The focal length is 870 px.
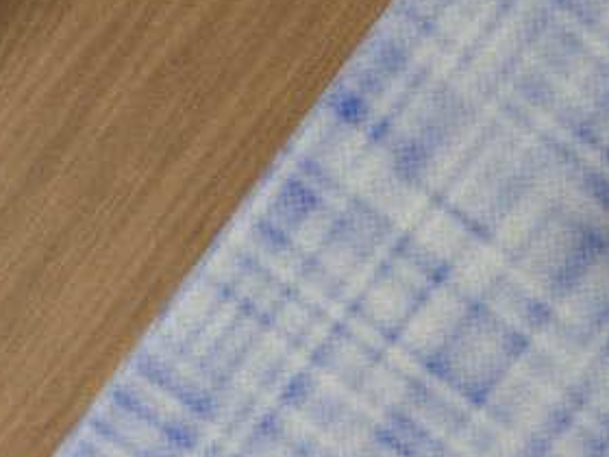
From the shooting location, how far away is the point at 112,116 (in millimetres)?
992

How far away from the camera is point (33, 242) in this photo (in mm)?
1000

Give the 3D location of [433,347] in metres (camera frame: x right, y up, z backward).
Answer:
(0.031, -0.028, -0.210)

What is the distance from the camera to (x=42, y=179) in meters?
0.992

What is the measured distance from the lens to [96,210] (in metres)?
1.003

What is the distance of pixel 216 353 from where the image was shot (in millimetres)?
205

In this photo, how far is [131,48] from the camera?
3.232 ft

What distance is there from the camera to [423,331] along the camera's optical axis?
0.688ft

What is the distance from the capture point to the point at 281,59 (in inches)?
39.52

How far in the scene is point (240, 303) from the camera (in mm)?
204
